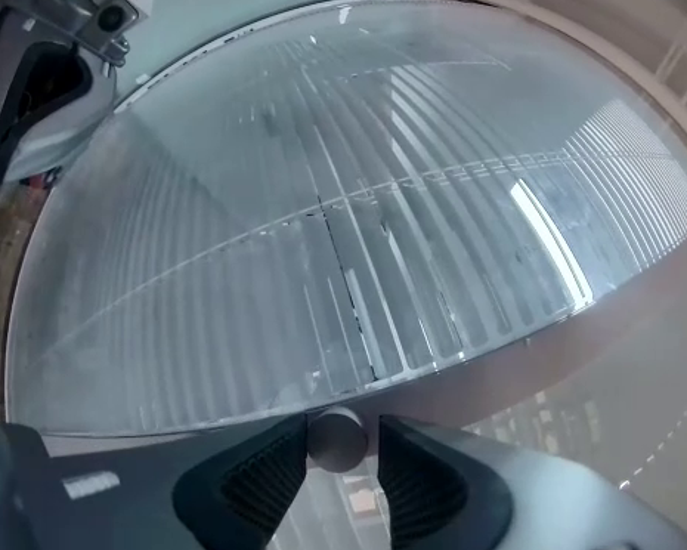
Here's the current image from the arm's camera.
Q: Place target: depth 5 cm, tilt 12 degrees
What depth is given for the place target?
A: 5 cm
Q: I want to know how far the small round metal knob near x=339, y=441 is from the camera. Round it. Don't use digits.
A: Nine centimetres
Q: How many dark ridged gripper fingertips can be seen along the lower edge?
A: Two.
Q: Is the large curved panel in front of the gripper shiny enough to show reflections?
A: Yes, it is.
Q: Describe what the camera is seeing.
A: A large, glassy curved surface with many streaks and line-like reflections fills most of the view. At the bottom, two dark ridged gripper fingers sit on either side of a small round grey knob. Part of some grey and black equipment shows in the upper left corner.
